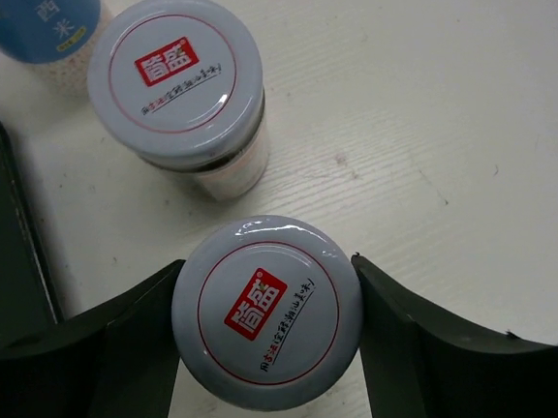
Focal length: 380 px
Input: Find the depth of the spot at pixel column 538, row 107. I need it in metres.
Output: roughly 0.234 metres
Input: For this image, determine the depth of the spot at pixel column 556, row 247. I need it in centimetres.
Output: roughly 22.1 centimetres
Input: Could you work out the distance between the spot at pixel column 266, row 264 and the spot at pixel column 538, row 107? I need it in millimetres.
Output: roughly 221 millimetres
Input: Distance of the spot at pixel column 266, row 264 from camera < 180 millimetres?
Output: yes
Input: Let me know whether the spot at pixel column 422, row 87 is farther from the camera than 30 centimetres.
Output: no
